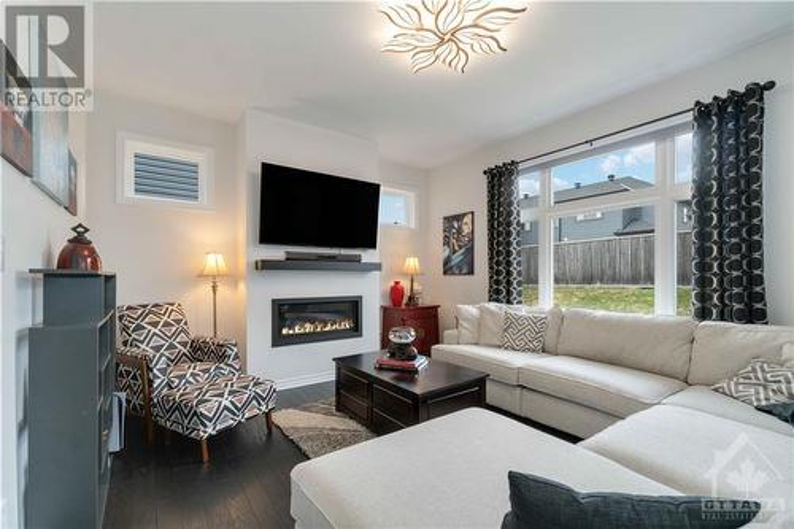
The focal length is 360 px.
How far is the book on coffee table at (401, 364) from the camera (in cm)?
259.2
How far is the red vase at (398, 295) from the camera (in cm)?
483.2
